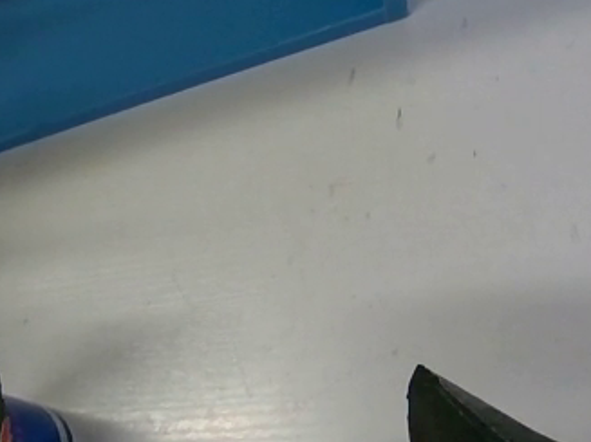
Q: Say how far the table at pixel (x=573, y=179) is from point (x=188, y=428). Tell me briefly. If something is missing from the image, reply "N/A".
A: 22 centimeters or so.
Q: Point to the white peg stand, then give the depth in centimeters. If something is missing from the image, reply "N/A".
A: N/A
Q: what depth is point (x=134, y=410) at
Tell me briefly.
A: 34 centimeters or so.
